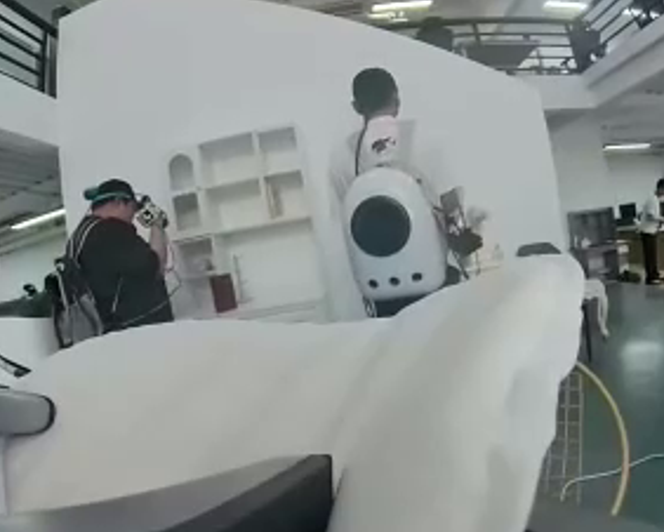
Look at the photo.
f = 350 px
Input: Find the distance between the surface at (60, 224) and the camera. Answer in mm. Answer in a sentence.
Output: The z-distance from the camera to the surface at (60, 224) is 4826 mm.
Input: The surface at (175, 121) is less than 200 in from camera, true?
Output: yes
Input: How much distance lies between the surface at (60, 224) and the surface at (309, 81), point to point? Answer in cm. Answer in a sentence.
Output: The segment joining the surface at (60, 224) and the surface at (309, 81) has a length of 463.7 cm.
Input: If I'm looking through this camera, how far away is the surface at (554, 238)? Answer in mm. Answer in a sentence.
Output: The camera is separated from the surface at (554, 238) by 2388 mm.
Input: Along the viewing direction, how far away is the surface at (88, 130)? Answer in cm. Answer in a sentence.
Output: Measured from the camera, the surface at (88, 130) is 264.7 cm away.
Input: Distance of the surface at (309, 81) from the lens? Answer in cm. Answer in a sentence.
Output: The surface at (309, 81) lies at roughly 246.8 cm from the camera.
